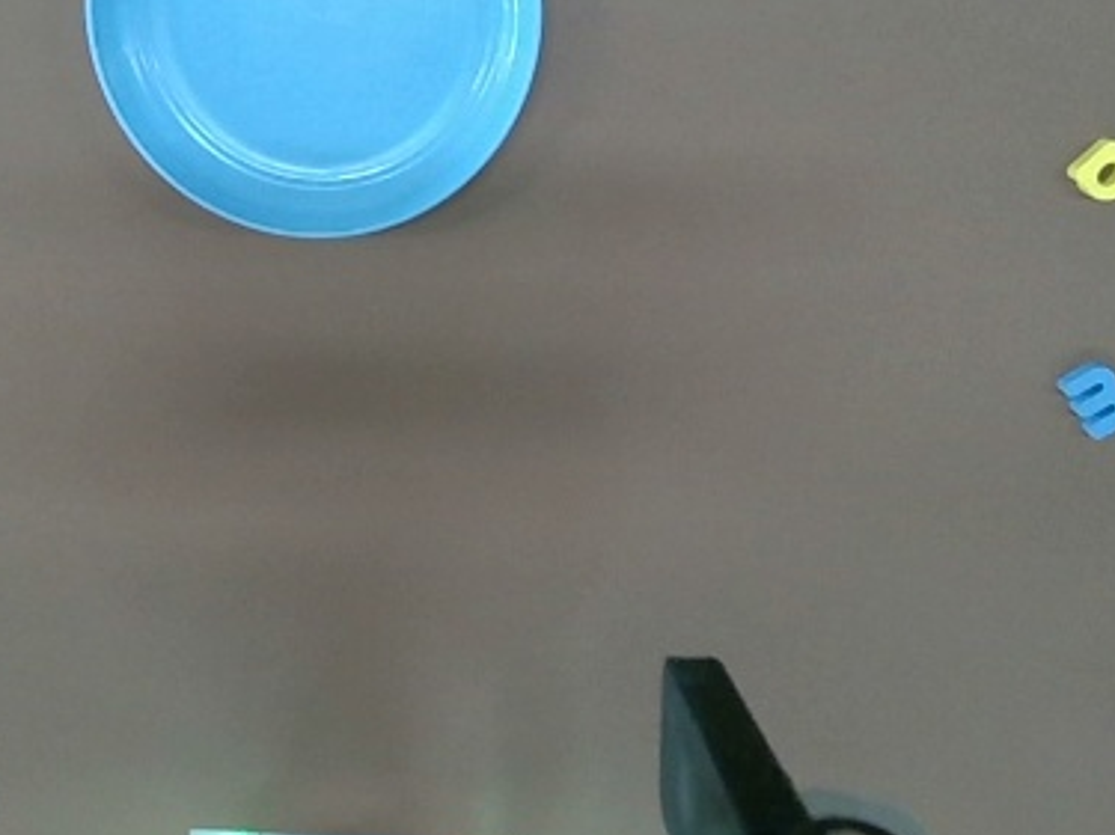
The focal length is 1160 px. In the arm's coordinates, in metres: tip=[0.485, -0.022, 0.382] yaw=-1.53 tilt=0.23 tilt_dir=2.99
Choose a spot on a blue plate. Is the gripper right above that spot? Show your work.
Blue plate: at (316, 1)
Spot straight below the gripper: (412, 123)
Error right in the picture ≈ -0.042 m
Error up in the picture ≈ 0.055 m
Picture right, in the arm's axes = (cos(yaw), sin(yaw)) = (cos(-1.53), sin(-1.53)) = (0.041, -0.999)
Picture up, in the arm's axes = (-sin(yaw), cos(yaw)) = (0.999, 0.041)
Move = error right × picture right + error up × picture up = -0.042 × (0.041, -0.999) + 0.055 × (0.999, 0.041) = (0.053, 0.044) m
New position = tip + move = (0.485, -0.022) + (0.053, 0.044) = (0.538, 0.022) m
Distance to move = √(0.053² + 0.044²) = 0.069 m
Lined up (within 0.02 m)? 0.069 ≥ 0.02, so no
